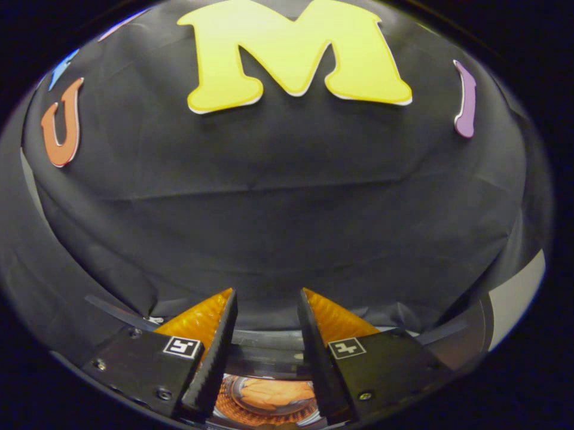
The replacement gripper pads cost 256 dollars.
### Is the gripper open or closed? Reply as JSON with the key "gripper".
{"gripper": "open"}

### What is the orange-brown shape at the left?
It is a letter U.

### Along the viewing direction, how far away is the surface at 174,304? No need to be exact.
0.76 metres

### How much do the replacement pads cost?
The replacement gripper pads cost 256 dollars.

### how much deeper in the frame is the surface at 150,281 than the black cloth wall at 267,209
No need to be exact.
0.22 metres

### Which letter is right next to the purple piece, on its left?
The yellow M.

